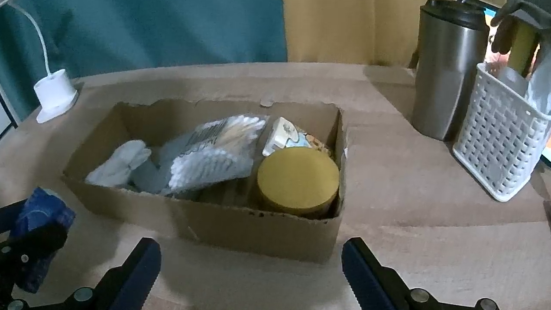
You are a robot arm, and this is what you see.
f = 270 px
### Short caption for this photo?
Box of small items on a table

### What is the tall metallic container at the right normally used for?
It is normally used for holding drinks.

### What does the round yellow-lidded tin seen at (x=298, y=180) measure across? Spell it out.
Six centimetres

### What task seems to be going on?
Robot grippers seem to be packing or unpacking small items at a cardboard box.

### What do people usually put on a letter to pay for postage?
A stamp

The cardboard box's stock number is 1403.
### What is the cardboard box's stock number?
The cardboard box's stock number is 1403.

